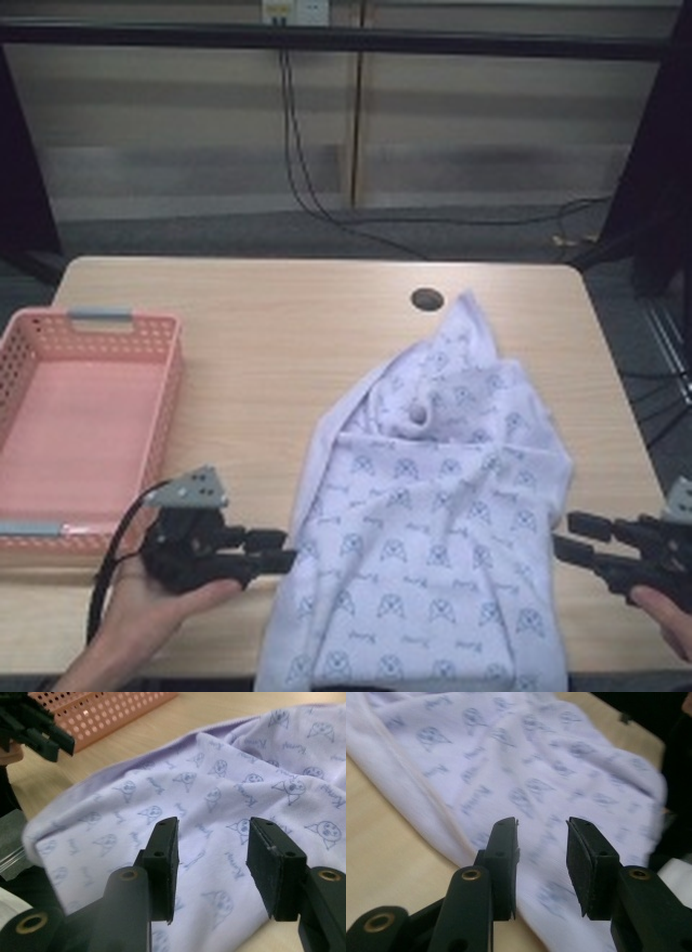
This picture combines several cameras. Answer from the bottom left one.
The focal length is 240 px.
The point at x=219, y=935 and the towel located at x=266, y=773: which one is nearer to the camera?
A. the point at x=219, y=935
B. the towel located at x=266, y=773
A. the point at x=219, y=935
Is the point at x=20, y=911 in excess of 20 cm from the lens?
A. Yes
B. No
A. Yes
